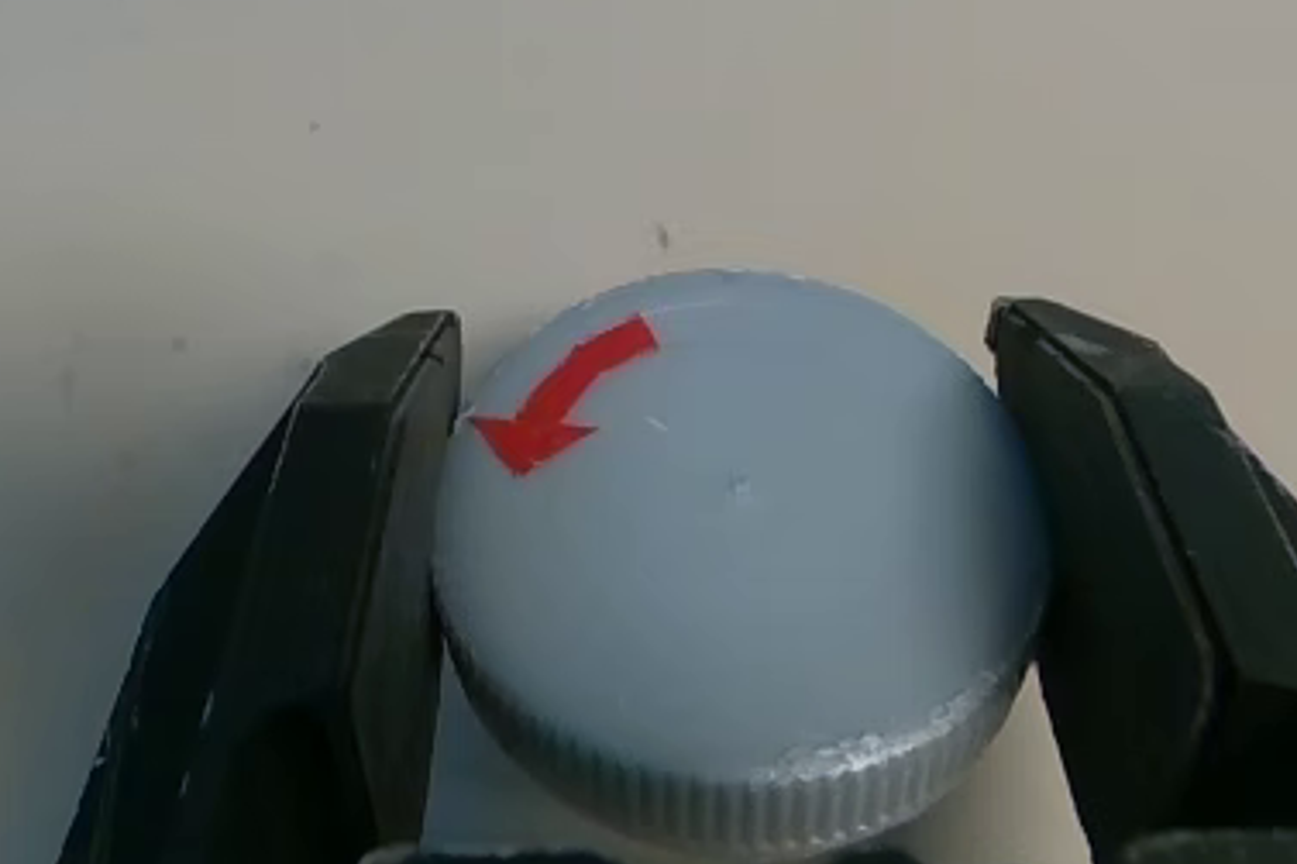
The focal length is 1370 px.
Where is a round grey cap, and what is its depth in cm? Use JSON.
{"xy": [744, 542], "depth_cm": 10.7}
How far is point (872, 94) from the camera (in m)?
0.169
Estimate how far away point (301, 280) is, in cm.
15.4
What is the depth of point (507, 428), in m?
0.114
